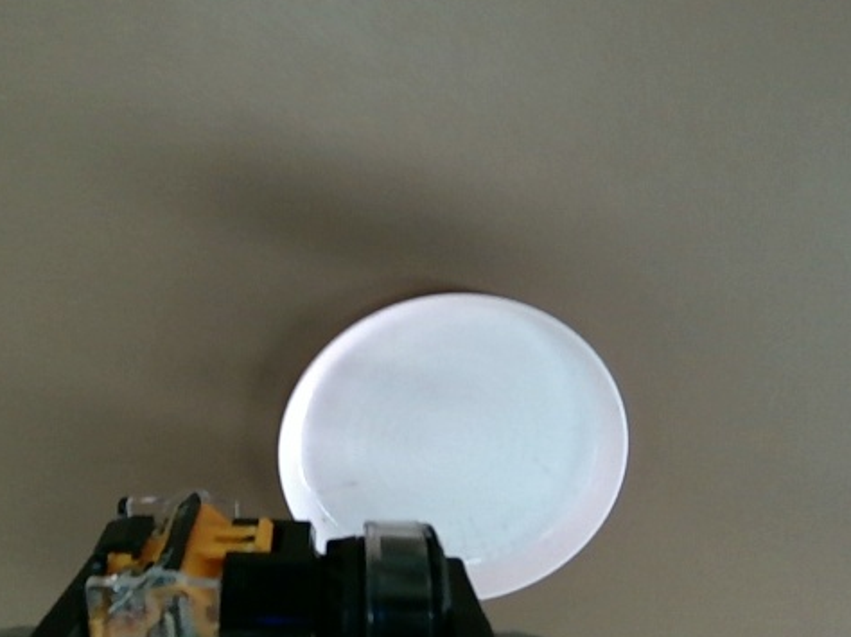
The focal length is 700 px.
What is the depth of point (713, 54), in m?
0.319
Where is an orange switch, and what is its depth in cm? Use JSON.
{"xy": [232, 628], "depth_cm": 12.0}
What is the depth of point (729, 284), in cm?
35.4
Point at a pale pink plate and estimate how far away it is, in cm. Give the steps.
Location: (467, 424)
Edge pixels: (304, 374), (616, 494)
Apparent size = sqrt((616 - 304)^2 + (494 - 374)^2) = 334 px
Real size: about 18.1 cm
Depth = focal length * real size / apparent size = 700 * 18.1 / 334 = 37.9 cm
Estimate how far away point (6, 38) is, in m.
0.325
